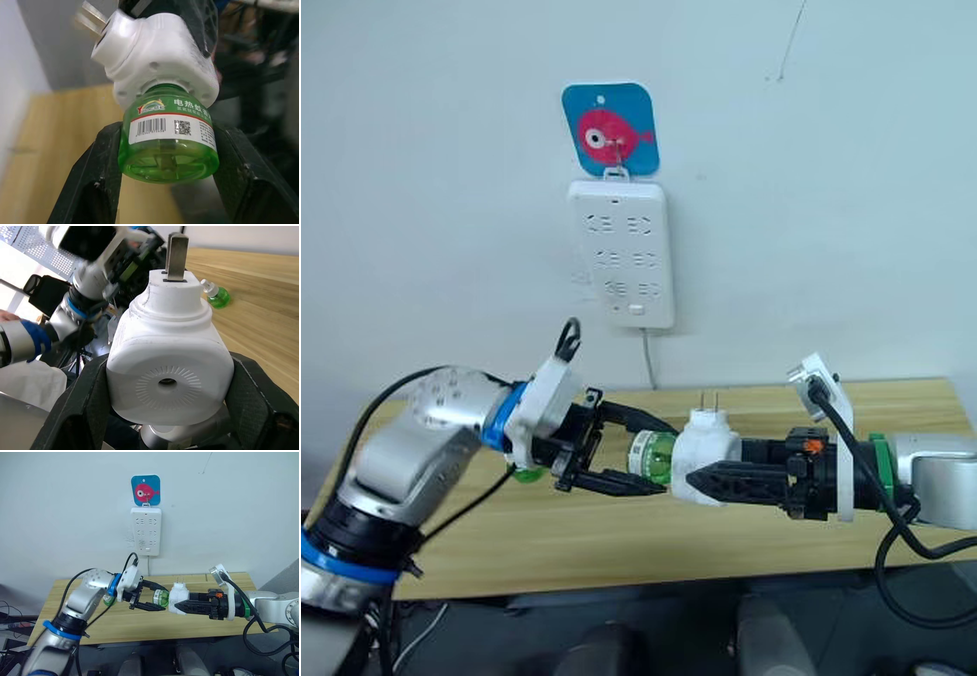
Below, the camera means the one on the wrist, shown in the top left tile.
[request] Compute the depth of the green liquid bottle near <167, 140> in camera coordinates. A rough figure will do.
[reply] ~6cm.
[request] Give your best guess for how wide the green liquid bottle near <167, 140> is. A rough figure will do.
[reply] ~4cm.
